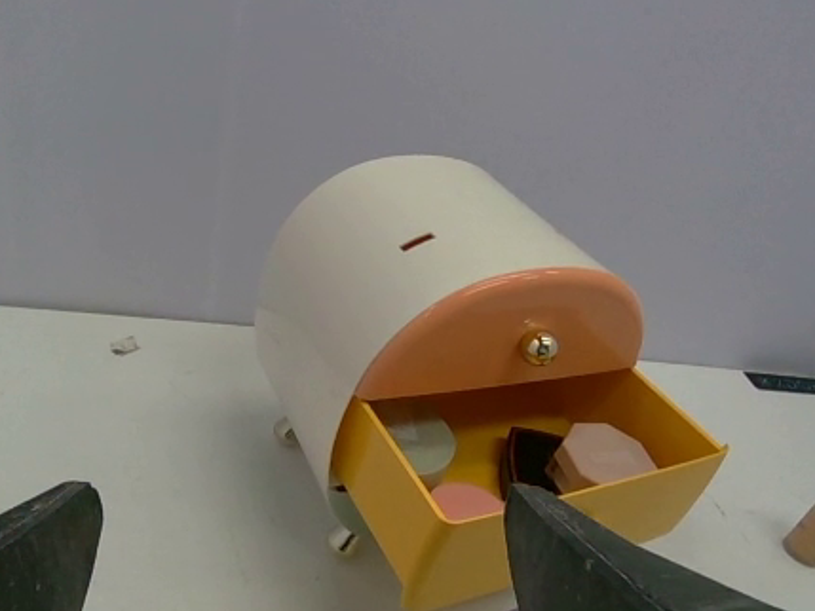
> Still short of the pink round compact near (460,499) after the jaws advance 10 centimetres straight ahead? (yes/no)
yes
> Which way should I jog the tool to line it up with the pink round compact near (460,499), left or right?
right
